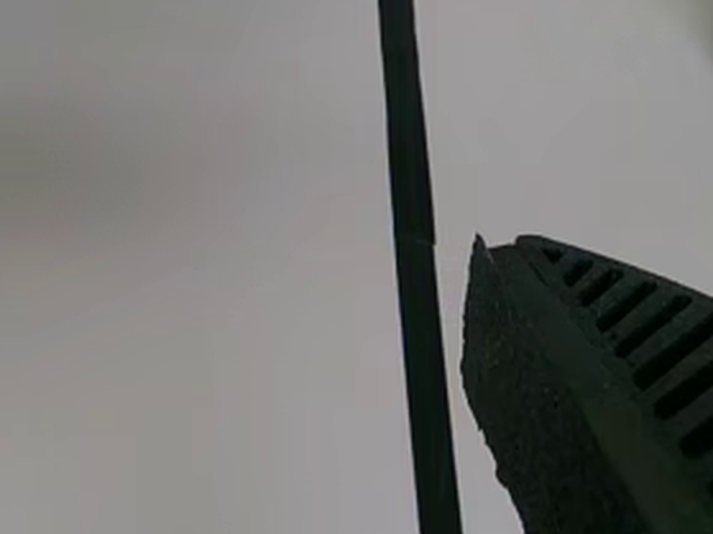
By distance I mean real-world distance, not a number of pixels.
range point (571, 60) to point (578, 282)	447 mm
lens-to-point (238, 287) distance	456 mm
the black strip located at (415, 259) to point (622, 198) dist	108 mm
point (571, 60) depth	532 mm
